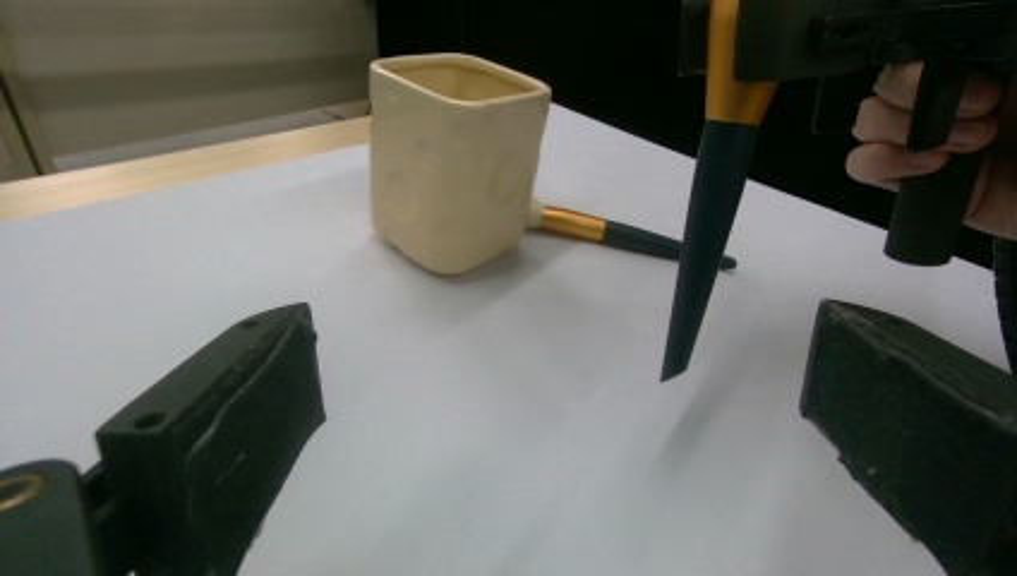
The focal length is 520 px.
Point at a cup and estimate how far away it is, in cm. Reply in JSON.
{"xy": [456, 106], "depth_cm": 25.3}
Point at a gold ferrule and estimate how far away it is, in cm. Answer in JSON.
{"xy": [735, 99], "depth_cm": 15.9}
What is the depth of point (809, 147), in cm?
76.7
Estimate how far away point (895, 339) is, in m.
0.074
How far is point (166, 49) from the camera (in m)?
1.262
